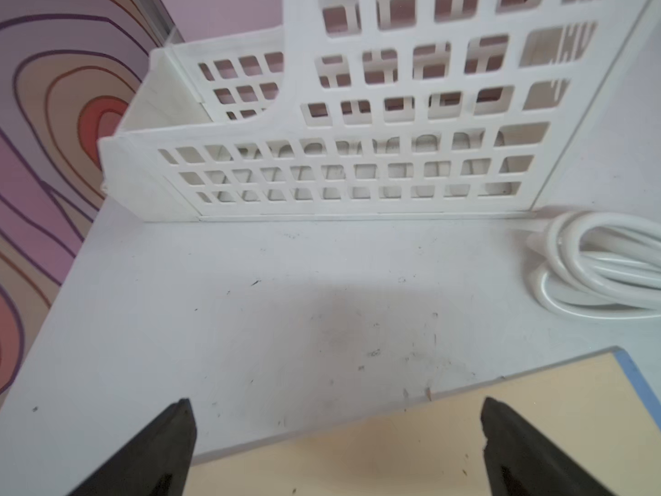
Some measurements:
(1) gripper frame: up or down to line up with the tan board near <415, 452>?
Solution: down
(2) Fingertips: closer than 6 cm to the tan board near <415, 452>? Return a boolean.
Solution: false
